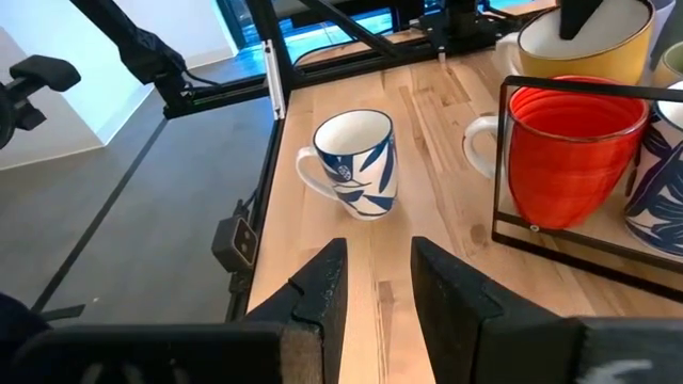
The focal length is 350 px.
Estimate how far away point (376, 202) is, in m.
0.382
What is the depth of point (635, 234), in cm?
26.7
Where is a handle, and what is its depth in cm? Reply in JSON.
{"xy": [306, 153], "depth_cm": 36.9}
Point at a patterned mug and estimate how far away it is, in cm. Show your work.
Pixel: (359, 127)
Edge pixels: (346, 112), (346, 209)
Apparent span = 209 - 112 = 97 px
Actual span: about 10.9 cm
Distance = focal length * actual span / apparent span = 350 * 10.9 / 97 = 39.3 cm
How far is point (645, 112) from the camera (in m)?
0.217
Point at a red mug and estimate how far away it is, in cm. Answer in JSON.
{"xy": [572, 131], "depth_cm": 23.7}
